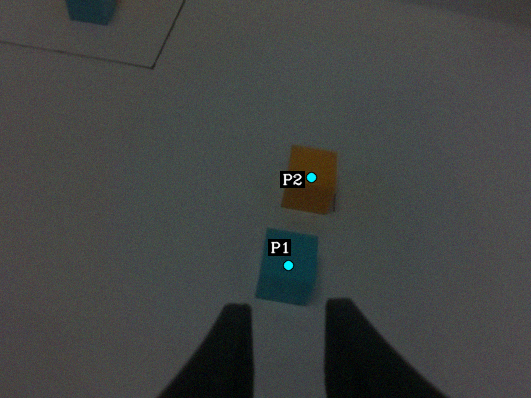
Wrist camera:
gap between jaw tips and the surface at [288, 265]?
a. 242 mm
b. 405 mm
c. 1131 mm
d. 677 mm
a.
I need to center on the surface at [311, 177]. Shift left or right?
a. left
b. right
b.
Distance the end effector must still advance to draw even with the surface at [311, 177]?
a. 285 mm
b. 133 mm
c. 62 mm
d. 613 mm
a.
